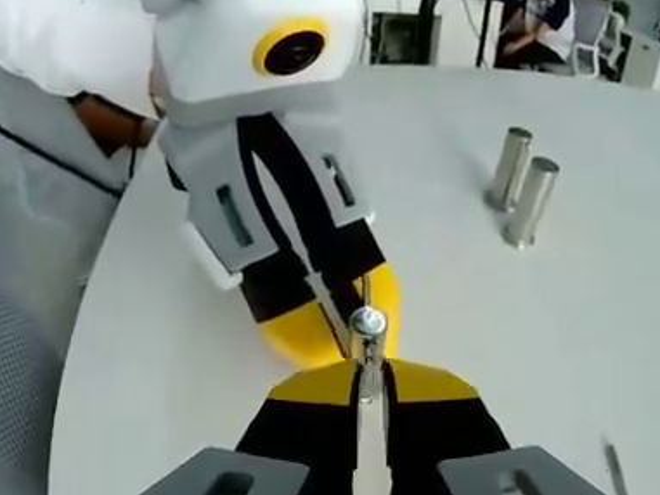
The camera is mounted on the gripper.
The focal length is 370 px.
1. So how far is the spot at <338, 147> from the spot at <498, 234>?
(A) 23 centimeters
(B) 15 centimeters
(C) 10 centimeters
B
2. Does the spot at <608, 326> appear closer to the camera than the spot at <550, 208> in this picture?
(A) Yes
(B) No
A
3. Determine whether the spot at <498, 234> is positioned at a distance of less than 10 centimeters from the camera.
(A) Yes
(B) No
B
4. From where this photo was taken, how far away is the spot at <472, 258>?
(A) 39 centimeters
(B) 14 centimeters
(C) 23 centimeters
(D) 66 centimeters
C
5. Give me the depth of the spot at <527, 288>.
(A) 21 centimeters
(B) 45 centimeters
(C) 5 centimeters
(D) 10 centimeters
A
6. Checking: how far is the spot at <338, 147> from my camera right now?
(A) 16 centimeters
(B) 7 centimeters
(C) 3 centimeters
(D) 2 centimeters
A
